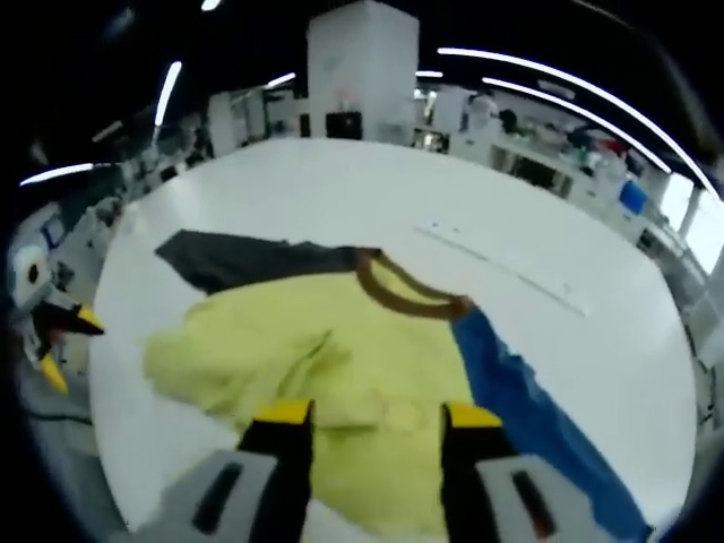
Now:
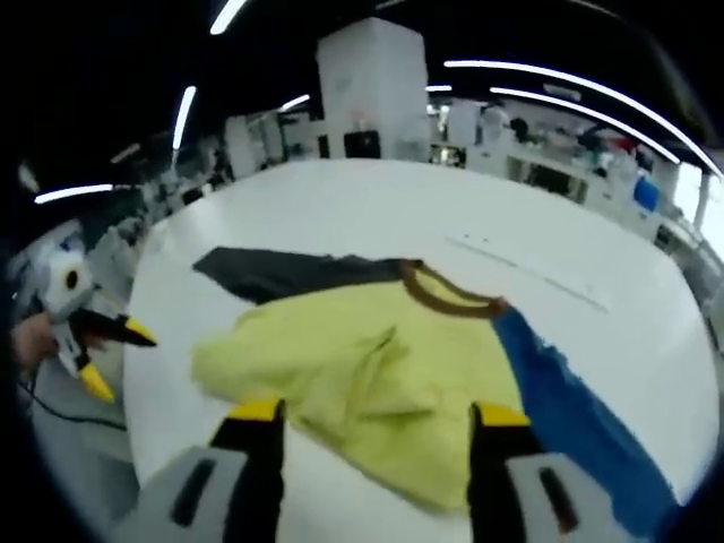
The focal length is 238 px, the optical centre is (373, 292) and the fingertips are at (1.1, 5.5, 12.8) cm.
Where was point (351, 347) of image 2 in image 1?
[289, 349]
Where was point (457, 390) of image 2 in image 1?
[405, 402]
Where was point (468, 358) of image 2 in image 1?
[420, 364]
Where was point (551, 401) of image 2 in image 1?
[511, 417]
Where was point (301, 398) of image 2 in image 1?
[234, 405]
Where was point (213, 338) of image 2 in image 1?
[164, 331]
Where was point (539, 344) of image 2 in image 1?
[502, 350]
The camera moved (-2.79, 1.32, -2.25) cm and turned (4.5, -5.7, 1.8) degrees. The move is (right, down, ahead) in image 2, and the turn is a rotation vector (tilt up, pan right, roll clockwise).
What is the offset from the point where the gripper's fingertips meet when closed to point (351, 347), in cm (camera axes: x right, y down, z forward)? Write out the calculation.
Same point in image 1: (289, 349)
Lens distortion: too large to triangulate
Estimated depth ≈ 21.9 cm
Right of the camera ≈ -2.1 cm
Down from the camera ≈ 5.2 cm
Offset = (right, down, depth) - fingertips = (-2.1, 5.2, 21.9) - (1.1, 5.5, 12.8) = (-3.2, -0.3, 9.1) cm
Would closing now pinch that exact spot? no
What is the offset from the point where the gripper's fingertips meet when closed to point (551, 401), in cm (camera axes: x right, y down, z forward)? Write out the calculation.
Same point in image 1: (511, 417)
Lens distortion: significant, but it mostly cancels in the depth
With the camera's turn undone = (511, 417) rotated by (-4.5, 5.7, -1.8) degrees = (557, 446)
Parallax in y = 446 - 401 = 45 px
Pixels from centre = 446 - 292 = 154 px
Depth = (focal length * move down - pixels from centre * move ahead) / parallax = (238 * 1.32 - 154 * (-2.25)) / 45 = (314.16 - (-346.5)) / 45 = 660.66 / 45 = 14.7 cm
Right of the camera ≈ 15.5 cm
Down from the camera ≈ 9.4 cm
Offset = (right, down, depth) - fingertips = (15.5, 9.4, 14.7) - (1.1, 5.5, 12.8) = (14.4, 3.9, 1.9) cm
Would closing now pinch that exact spot? no
